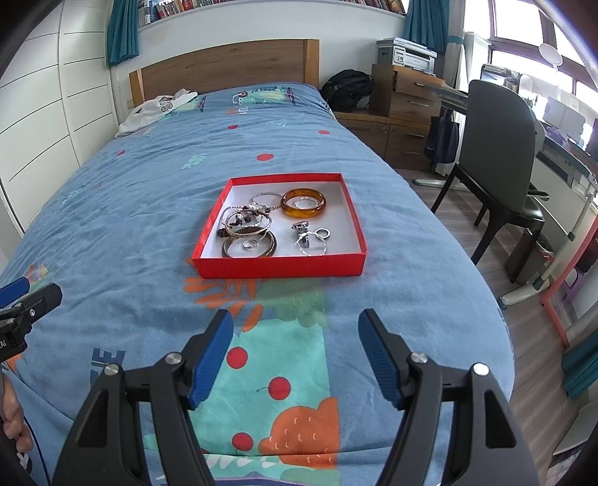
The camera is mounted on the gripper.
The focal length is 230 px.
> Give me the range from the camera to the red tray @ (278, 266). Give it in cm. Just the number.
25.3
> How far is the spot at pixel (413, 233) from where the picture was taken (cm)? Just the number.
32.2
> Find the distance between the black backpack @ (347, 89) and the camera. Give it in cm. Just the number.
127.2
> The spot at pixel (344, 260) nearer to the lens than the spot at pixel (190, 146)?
Yep.
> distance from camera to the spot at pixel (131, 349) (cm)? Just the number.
19.7
